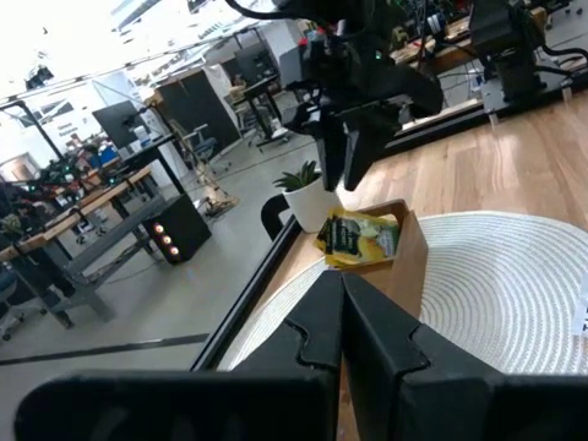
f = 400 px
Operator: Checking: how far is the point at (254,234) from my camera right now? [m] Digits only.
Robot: 3.15
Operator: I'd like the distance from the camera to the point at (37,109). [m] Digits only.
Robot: 4.30
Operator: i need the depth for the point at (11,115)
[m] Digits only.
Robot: 3.96
